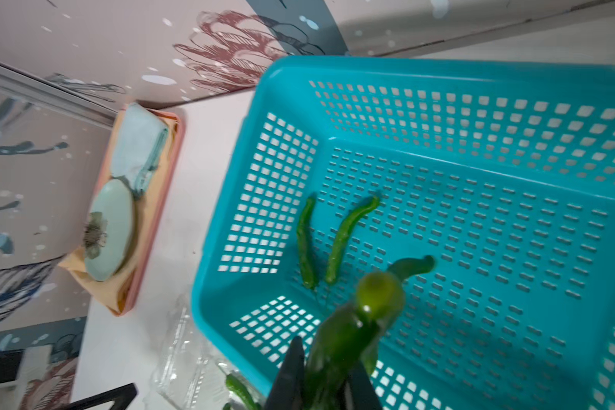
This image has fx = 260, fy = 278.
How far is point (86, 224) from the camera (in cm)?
57.9
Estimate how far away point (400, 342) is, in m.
0.256
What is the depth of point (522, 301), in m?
0.217
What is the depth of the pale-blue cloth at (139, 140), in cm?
49.5
